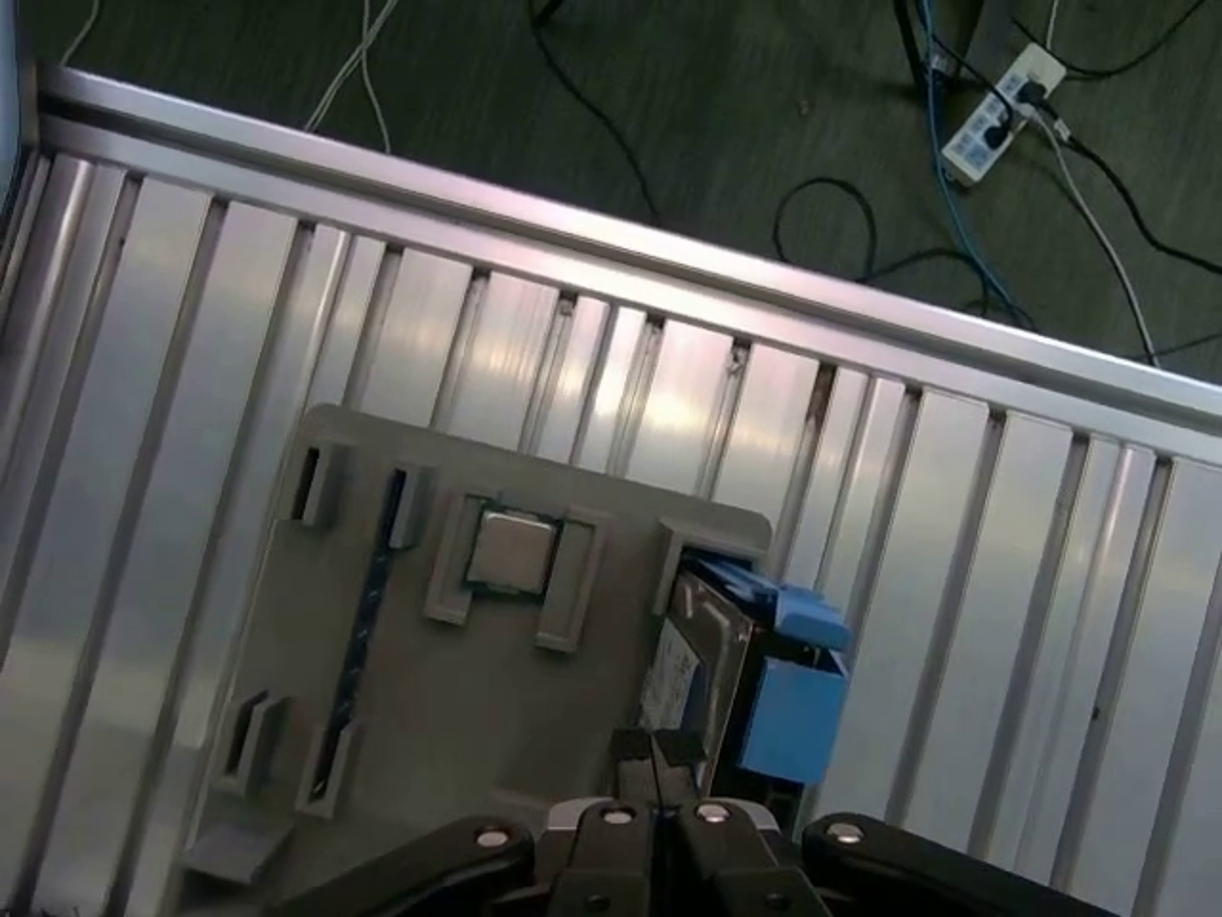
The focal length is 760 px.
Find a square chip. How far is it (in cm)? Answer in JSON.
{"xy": [510, 547], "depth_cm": 31.5}
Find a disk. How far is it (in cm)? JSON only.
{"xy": [692, 660], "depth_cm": 22.8}
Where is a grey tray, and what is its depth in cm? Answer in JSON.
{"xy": [499, 709], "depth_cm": 32.1}
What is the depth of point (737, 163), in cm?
118.6
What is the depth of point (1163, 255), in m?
1.214
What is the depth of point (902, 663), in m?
0.336
